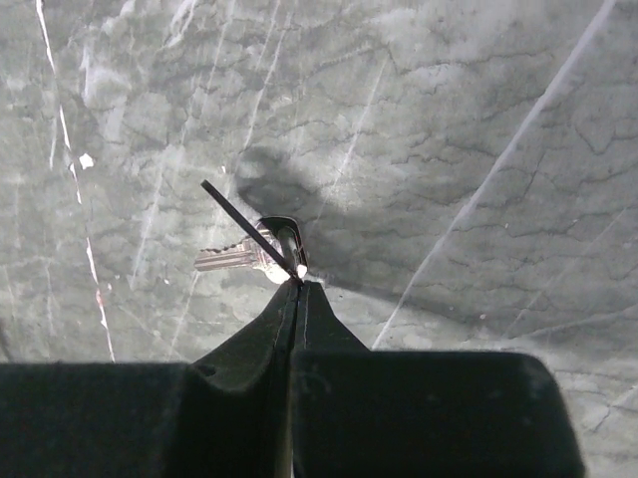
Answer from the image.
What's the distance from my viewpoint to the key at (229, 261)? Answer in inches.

around 6.7 inches

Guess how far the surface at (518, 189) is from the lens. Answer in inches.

around 4.9 inches

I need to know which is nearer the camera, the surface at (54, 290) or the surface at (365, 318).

the surface at (365, 318)

